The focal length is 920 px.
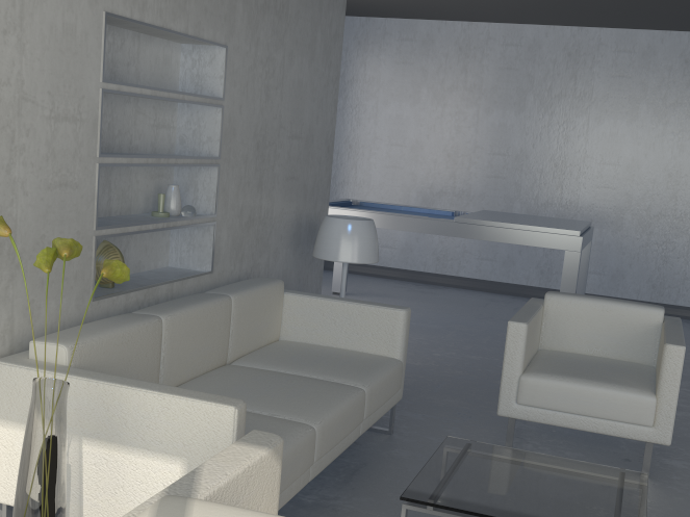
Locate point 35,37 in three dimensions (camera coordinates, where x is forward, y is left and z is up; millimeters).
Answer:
(2781, 925, 659)

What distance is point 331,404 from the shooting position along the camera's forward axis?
3.33 m

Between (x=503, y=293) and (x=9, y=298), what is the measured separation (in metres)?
6.52

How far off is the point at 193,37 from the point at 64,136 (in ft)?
3.00

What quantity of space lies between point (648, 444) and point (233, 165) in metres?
2.20

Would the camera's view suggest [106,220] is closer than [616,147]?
Yes

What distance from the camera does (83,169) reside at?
3088 mm

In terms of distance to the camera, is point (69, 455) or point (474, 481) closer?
point (69, 455)

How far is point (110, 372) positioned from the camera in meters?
2.94

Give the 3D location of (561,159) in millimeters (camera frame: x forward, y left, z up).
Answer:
(8530, -1987, 905)

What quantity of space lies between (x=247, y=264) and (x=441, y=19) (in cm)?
498

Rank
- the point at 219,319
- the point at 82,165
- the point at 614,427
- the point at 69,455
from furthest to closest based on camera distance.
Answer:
the point at 614,427, the point at 219,319, the point at 82,165, the point at 69,455

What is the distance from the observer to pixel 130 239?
383cm

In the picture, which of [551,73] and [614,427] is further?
[551,73]

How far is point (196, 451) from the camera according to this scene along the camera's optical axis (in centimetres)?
251

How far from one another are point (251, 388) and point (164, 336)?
1.26 ft

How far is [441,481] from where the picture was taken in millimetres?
3170

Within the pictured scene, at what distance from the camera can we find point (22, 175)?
2.79m

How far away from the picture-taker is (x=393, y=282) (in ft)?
29.3

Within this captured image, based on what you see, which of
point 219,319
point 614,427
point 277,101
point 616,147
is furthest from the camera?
point 616,147

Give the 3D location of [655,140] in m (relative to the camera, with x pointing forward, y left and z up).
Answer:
(8.26, -2.75, 1.04)

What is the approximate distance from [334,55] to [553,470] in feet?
9.24

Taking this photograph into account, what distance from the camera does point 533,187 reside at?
8.64 meters
